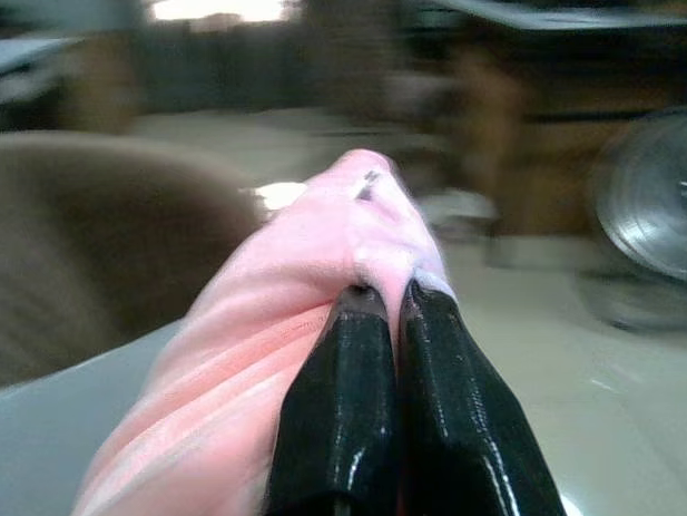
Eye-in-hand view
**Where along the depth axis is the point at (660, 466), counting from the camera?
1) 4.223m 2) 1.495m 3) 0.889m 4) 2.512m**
3) 0.889m

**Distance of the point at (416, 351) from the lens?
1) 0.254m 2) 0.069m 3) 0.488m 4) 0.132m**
2) 0.069m

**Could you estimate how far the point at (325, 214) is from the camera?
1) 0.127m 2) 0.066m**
1) 0.127m

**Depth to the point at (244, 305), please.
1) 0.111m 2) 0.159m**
1) 0.111m

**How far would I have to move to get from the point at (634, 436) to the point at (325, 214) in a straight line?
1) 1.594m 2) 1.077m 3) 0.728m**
2) 1.077m

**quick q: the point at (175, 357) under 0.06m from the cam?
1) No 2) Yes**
1) No

